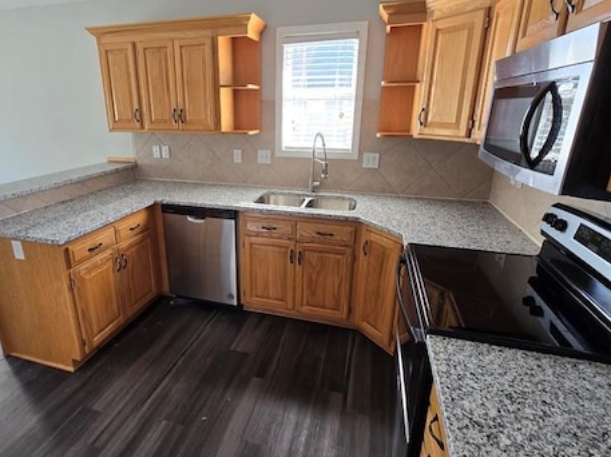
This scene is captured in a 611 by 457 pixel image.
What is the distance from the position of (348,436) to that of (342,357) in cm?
59

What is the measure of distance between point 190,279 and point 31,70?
2.79m

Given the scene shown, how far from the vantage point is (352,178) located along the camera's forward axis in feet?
9.63

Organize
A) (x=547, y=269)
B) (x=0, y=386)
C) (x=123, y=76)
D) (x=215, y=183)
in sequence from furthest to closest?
(x=215, y=183), (x=123, y=76), (x=0, y=386), (x=547, y=269)

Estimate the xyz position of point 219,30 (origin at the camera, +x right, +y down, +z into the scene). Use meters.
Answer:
(-0.64, -1.45, 2.44)

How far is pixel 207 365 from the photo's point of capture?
2197 mm

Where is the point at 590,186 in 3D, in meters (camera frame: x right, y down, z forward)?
(0.78, -0.12, 1.07)

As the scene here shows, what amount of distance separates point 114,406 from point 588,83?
94.8 inches

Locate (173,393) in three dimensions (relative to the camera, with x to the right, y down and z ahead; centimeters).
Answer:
(-78, 96, 196)

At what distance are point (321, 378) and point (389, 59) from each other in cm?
226

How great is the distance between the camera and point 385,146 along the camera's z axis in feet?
9.21

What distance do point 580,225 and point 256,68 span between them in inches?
93.2

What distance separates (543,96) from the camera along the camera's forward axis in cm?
114

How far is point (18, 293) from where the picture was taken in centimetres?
192

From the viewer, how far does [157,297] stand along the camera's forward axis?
2855 millimetres

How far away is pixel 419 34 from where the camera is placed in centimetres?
251

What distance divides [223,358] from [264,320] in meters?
0.51

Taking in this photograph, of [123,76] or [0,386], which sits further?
[123,76]

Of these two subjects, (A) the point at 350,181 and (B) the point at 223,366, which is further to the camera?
(A) the point at 350,181

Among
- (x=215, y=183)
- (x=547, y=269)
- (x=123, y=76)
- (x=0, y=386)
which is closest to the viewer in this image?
(x=547, y=269)

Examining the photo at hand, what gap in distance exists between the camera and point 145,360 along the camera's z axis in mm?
2189

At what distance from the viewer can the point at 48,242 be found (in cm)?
176

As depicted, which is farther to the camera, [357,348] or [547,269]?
[357,348]
